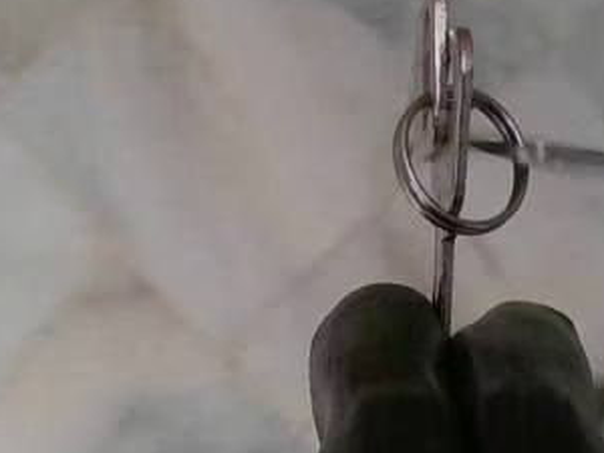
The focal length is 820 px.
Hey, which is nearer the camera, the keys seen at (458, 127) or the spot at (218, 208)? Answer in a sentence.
Pretty sure it's the keys seen at (458, 127).
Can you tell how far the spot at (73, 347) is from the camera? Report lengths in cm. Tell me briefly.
Somewhere near 65.3 cm.
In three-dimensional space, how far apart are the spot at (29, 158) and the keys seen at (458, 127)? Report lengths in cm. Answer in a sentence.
The distance is about 61.2 cm.
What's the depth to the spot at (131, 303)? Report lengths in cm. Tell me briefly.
64.6 cm from the camera.
